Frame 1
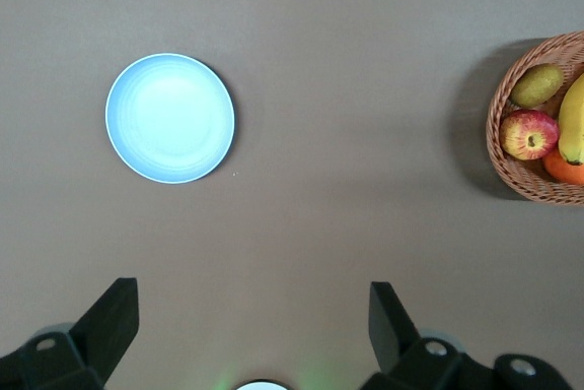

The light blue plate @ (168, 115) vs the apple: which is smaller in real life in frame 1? The apple.
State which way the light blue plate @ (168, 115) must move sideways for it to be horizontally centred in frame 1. Right.
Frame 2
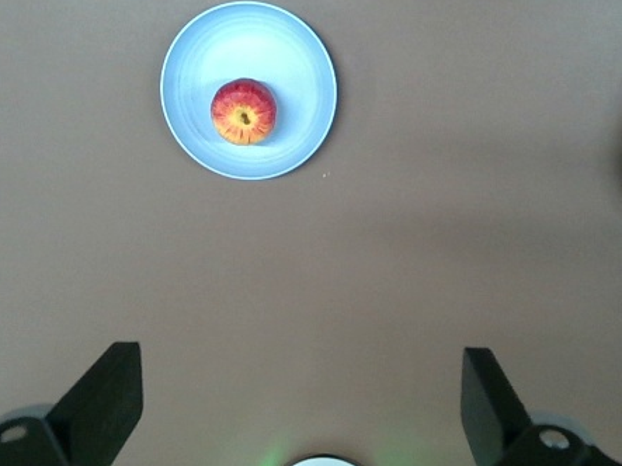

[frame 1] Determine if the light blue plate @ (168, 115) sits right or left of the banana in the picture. Left.
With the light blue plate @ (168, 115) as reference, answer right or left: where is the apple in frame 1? Right.
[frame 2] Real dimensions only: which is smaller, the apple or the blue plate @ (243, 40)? The apple.
